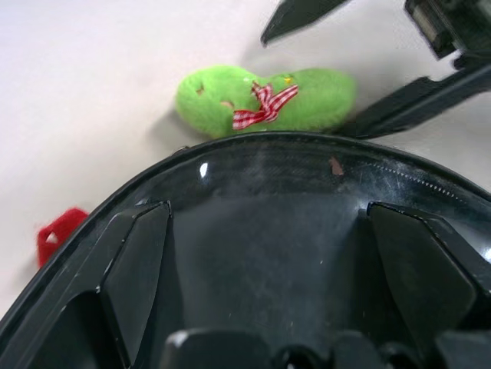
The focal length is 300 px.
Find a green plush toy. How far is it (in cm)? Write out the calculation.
Position in the image: (309, 99)
Edges: (176, 101), (353, 101)
Span in pixels = 353 - 176 = 177 px
Actual span: about 8.4 cm
Distance = focal length * actual span / span in pixels = 300 * 8.4 / 177 = 14.2 cm
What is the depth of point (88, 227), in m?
0.103
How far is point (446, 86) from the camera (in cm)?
11.2
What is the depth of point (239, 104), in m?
0.139
